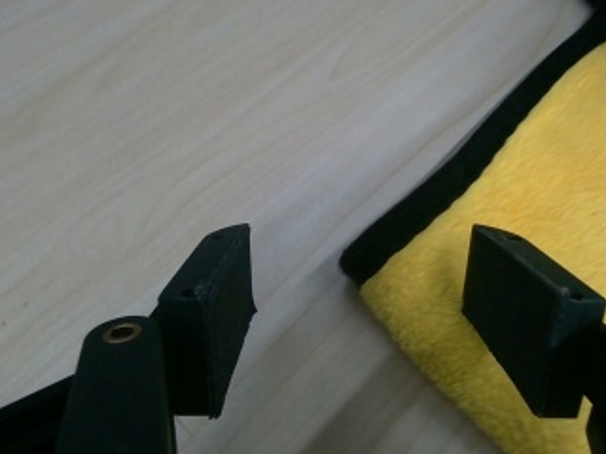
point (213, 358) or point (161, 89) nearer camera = point (213, 358)
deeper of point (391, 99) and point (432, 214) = point (391, 99)
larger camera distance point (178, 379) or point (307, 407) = point (307, 407)
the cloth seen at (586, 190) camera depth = 12.3 cm
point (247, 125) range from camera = 16.2 cm
